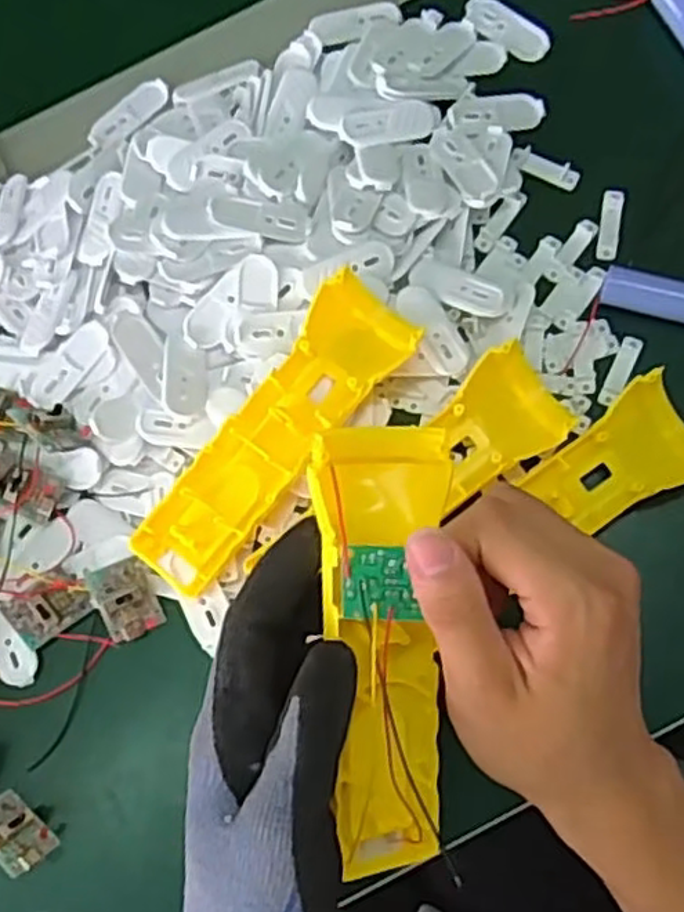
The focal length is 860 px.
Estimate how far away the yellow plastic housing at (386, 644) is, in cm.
30.0
